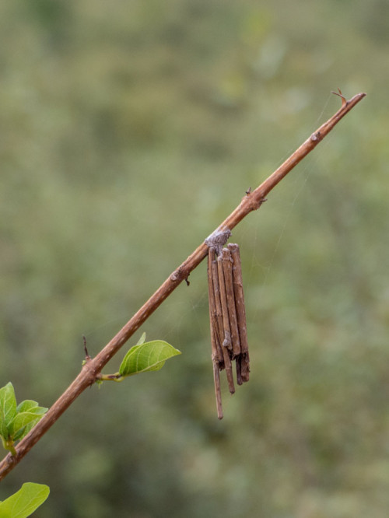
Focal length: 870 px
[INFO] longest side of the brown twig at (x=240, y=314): 3.2cm
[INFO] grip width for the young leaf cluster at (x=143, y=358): 0.7cm
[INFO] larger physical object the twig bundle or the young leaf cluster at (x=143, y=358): the twig bundle
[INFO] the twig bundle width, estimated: 0.8cm
